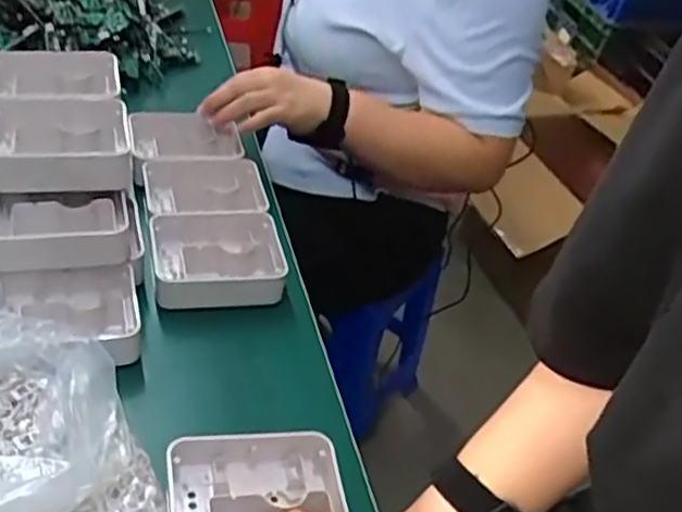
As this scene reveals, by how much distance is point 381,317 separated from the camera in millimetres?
1218

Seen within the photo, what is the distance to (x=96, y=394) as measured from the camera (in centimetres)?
49.2

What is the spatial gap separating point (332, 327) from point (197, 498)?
25.34 inches

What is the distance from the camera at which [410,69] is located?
2.990ft

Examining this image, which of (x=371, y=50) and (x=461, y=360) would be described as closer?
(x=371, y=50)

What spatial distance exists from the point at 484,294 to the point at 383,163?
0.536 metres

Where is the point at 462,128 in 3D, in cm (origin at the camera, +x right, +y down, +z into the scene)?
(14.1, -14.9, 90.0)

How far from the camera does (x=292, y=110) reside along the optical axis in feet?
2.678

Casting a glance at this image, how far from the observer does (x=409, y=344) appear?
57.91 inches

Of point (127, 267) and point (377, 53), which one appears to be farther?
point (377, 53)

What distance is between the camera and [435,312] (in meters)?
1.378

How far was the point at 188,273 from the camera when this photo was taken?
2.252 ft

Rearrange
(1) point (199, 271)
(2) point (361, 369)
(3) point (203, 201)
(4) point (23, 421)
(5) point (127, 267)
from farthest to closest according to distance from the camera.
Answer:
(2) point (361, 369) > (3) point (203, 201) > (1) point (199, 271) > (5) point (127, 267) > (4) point (23, 421)

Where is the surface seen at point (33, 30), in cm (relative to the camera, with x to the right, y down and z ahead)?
(-37.4, -27.3, 85.6)

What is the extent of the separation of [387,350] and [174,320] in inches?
32.31

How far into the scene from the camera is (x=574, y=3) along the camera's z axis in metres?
2.140

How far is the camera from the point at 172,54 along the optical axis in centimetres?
98.4

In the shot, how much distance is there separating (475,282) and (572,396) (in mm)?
1003

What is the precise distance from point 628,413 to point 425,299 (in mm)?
1157

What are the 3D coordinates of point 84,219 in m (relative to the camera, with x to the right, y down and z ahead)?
(-0.228, -0.034, 0.616)

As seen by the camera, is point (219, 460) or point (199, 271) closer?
point (219, 460)

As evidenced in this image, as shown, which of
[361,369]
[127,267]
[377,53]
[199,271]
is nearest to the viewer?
[127,267]

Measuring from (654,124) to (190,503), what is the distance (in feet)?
1.278
